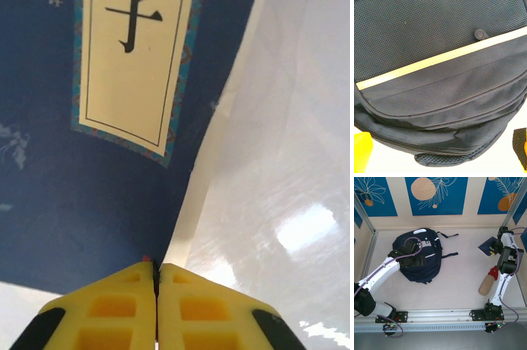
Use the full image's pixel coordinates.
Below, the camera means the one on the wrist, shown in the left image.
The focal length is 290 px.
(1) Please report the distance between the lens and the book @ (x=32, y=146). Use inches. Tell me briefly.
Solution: From the lens, the book @ (x=32, y=146) is about 3.9 in away.
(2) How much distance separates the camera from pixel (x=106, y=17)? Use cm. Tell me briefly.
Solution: Pixel (x=106, y=17) appears at a camera distance of 8.3 cm.
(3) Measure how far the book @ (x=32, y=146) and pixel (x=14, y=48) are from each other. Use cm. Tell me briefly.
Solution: The straight-line distance between the book @ (x=32, y=146) and pixel (x=14, y=48) is 3.3 cm.
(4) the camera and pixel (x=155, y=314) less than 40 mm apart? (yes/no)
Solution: no
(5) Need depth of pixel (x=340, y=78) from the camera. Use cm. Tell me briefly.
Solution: Pixel (x=340, y=78) appears at a camera distance of 8.9 cm.
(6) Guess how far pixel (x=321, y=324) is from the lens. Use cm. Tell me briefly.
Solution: Pixel (x=321, y=324) sits 12.5 cm from the camera.
